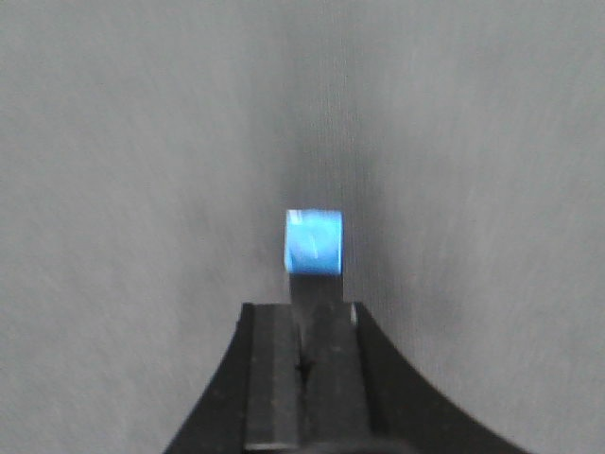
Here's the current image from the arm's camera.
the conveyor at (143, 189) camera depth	30.3cm.
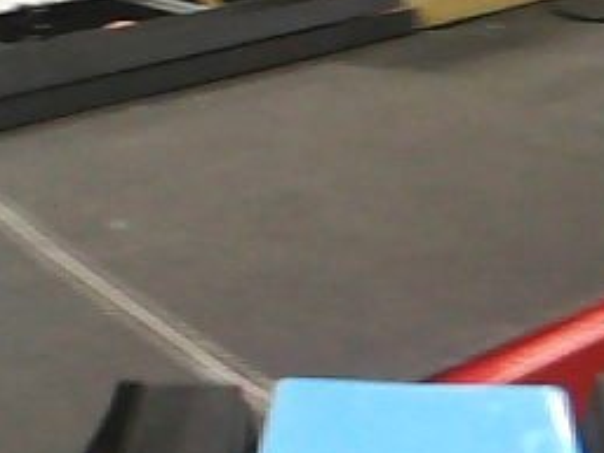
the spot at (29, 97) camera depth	150.8cm.
